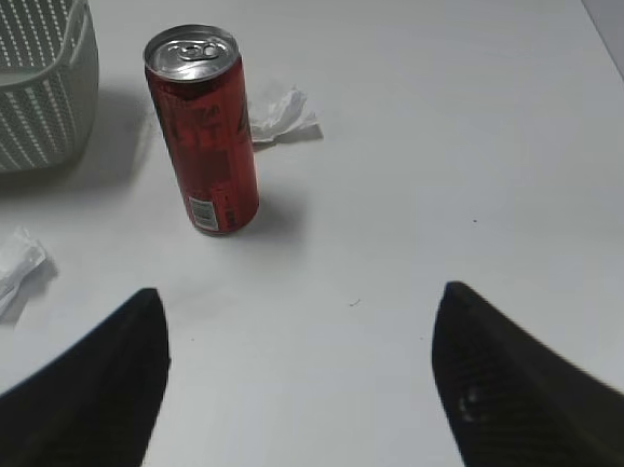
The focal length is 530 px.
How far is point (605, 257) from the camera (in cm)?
37.9
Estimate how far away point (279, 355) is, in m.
0.339
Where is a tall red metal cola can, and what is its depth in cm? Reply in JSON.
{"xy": [201, 128], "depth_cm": 31.3}
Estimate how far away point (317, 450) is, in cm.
30.3
